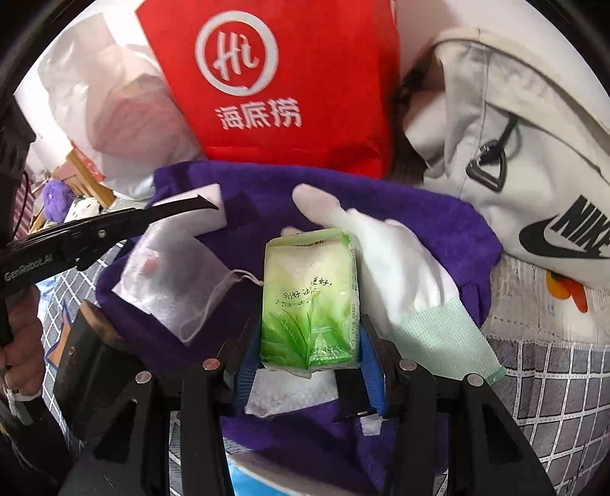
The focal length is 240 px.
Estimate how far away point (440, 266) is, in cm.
14.5
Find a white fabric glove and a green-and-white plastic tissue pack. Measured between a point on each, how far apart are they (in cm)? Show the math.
White fabric glove: pixel (385, 263), depth: about 12.5 cm
Green-and-white plastic tissue pack: pixel (311, 301), depth: about 11.6 cm
Offset across the image: about 4.5 cm
Depth offset = 12.5 - 11.6 = 0.9 cm
Straight-line distance = sqrt(offset across the image^2 + depth offset^2) = sqrt(4.5^2 + 0.9^2) = 4.6 cm
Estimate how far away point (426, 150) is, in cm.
16.8
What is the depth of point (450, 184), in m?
0.163
